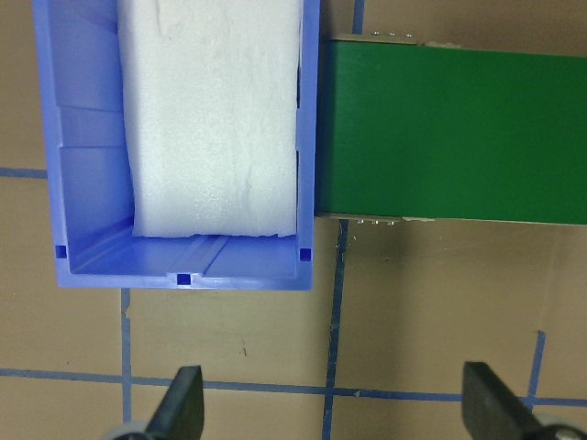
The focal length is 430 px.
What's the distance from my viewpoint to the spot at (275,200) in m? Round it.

0.43 metres

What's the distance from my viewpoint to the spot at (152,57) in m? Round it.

0.40 metres

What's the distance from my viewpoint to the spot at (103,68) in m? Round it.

0.38 metres

